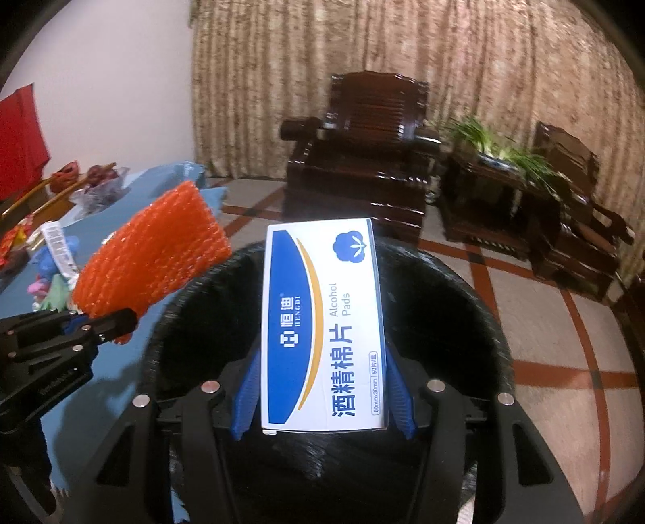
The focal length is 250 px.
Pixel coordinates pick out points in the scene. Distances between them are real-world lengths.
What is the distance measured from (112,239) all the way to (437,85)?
205.9cm

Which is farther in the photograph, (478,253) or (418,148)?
(478,253)

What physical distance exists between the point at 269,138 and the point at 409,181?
151.5cm

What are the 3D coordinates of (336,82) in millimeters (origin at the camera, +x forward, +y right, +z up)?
(1387, 94, 1384)

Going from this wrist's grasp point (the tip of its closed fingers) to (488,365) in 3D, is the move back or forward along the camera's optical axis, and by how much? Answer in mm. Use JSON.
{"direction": "forward", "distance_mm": 56}

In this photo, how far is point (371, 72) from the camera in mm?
1335

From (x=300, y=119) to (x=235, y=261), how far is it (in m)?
1.194

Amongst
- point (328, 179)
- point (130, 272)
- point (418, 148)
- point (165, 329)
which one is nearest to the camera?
point (130, 272)

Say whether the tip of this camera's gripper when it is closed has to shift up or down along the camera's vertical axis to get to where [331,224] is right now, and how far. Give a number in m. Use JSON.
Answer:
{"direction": "up", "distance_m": 0.062}

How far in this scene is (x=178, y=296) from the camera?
232 millimetres

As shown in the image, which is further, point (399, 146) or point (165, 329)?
point (399, 146)

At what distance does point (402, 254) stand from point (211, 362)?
0.260 metres

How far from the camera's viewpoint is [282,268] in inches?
4.58

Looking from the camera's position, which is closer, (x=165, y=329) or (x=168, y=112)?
(x=165, y=329)

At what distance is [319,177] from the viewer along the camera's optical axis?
1.252 meters

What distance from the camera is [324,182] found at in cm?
125.9

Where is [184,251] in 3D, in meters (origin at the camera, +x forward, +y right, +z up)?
(0.141, -0.089, 0.015)

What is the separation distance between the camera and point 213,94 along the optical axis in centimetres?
180.5

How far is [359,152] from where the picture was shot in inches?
62.50

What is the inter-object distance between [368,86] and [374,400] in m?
1.922

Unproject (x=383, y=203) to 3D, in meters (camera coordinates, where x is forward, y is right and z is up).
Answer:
(1.216, 0.314, 0.366)

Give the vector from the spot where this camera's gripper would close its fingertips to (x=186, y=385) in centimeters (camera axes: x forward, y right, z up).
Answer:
(6.6, -13.2, -6.9)

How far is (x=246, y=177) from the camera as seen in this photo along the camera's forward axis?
2288 mm

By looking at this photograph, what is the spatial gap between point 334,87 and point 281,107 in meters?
0.610

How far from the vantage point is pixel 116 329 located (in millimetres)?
116

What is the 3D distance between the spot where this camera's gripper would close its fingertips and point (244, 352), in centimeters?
21.5

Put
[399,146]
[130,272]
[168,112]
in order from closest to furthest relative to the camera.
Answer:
[130,272] < [399,146] < [168,112]
